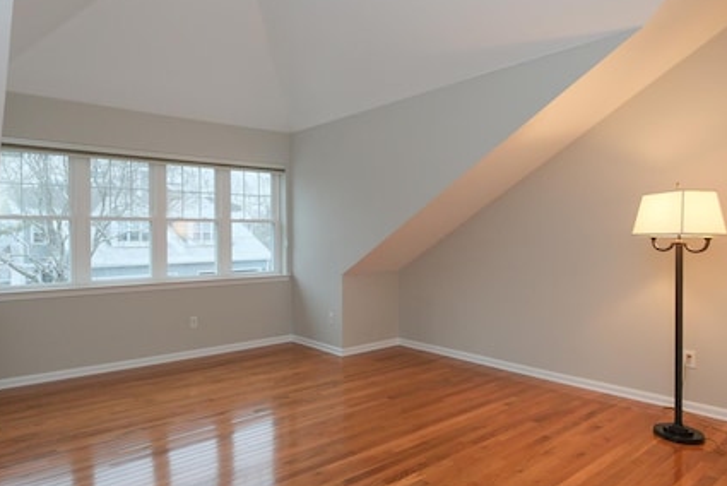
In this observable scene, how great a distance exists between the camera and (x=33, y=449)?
104 inches

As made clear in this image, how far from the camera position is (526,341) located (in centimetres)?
442

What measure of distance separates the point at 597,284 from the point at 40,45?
184 inches

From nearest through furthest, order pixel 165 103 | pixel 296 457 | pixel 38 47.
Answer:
pixel 296 457 → pixel 38 47 → pixel 165 103

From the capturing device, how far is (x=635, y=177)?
3740 mm

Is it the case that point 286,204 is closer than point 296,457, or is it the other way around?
point 296,457

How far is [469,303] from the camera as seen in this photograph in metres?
4.81

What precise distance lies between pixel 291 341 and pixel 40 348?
8.22 ft

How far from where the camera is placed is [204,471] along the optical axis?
8.09 ft

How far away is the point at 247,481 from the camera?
238cm

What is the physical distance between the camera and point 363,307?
16.7 feet

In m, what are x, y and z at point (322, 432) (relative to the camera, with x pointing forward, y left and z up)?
(3.02, 0.27, -1.19)

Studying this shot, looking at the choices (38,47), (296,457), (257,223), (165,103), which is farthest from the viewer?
(257,223)

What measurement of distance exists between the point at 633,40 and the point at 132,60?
3624mm

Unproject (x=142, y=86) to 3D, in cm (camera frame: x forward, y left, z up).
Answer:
(410, 196, 138)

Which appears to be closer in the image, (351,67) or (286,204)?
(351,67)

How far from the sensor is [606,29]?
299 cm

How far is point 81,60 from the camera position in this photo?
3.66 metres

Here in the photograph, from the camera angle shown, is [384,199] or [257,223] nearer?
[384,199]

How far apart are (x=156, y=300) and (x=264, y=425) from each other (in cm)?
200

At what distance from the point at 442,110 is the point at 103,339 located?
11.6 ft

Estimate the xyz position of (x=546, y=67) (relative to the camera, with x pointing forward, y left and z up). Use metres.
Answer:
(3.30, -1.18, 1.15)

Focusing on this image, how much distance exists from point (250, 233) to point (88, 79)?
7.19 ft
